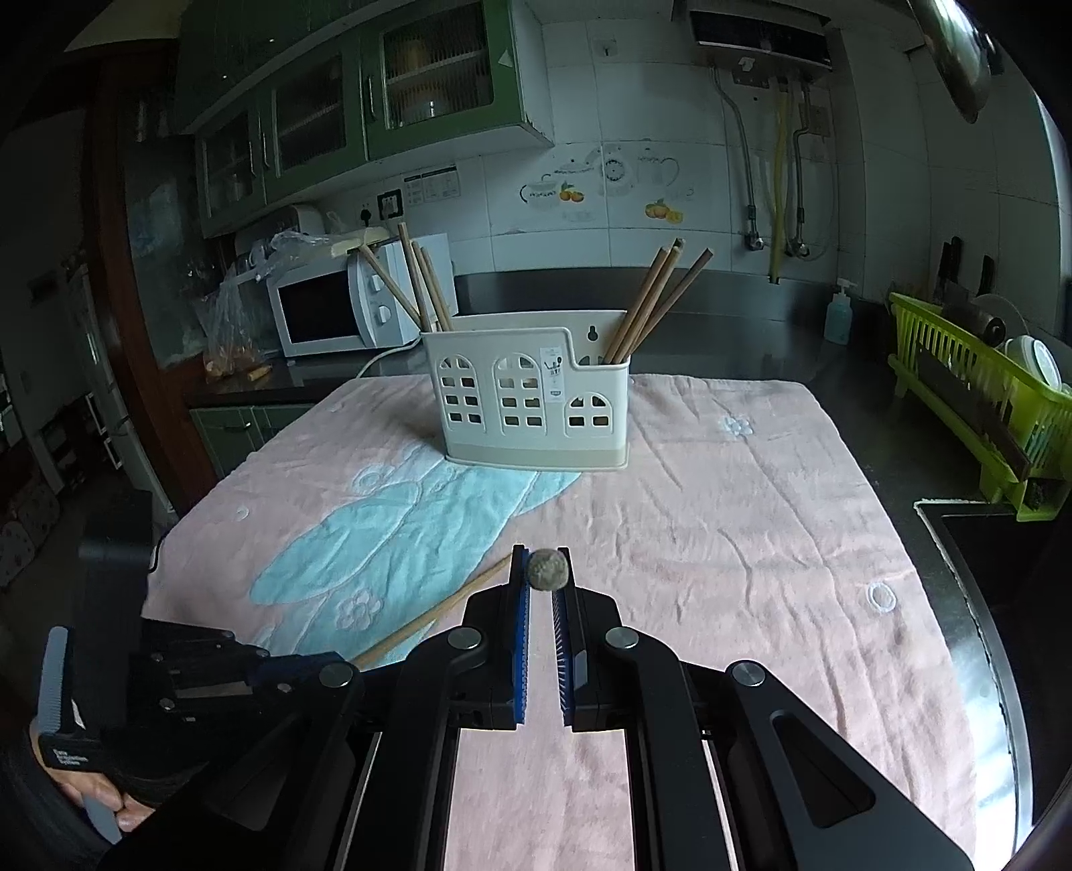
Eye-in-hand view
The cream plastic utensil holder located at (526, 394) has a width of 189 millimeters.
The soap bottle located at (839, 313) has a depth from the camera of 749 millimeters.
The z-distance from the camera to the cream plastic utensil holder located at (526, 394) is 377 millimeters.
